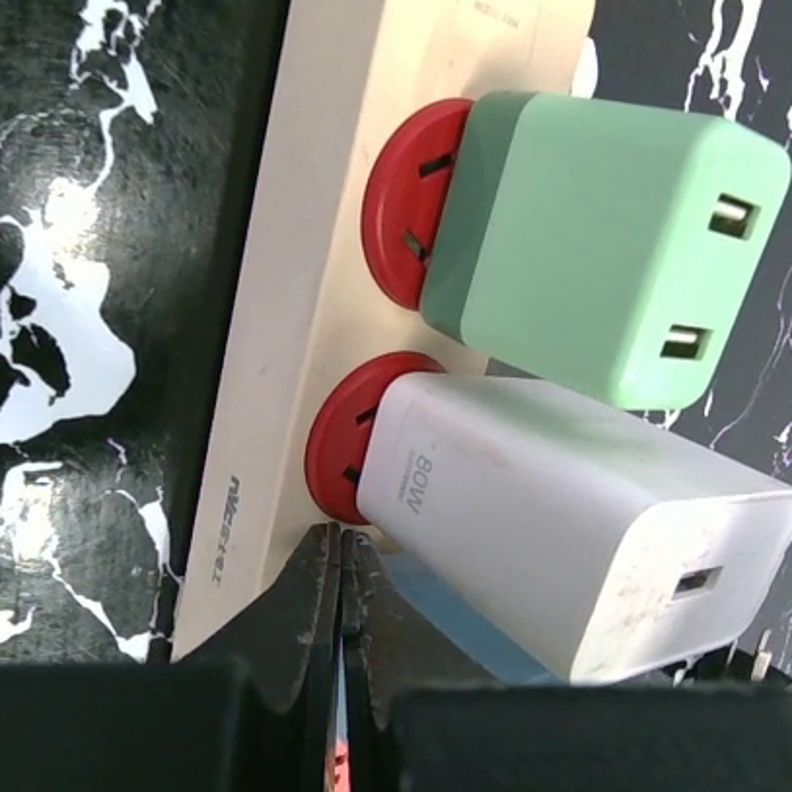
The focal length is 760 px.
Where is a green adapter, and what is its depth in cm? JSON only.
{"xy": [606, 228], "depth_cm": 10.4}
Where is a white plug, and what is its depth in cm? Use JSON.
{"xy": [617, 545], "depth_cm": 10.4}
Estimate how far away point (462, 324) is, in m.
0.126
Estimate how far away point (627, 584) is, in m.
0.108
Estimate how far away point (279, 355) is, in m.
0.136
